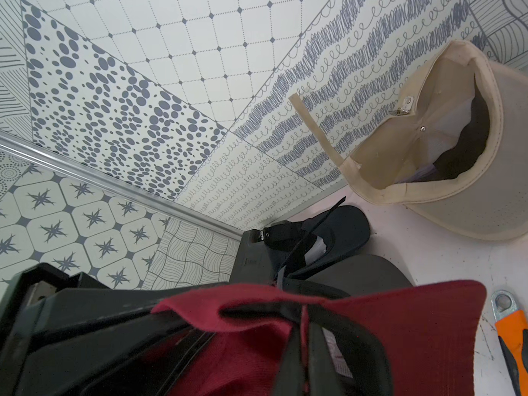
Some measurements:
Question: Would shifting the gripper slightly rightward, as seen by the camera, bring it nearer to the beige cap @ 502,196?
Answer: yes

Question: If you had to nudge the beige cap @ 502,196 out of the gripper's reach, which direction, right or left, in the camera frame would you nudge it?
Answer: right

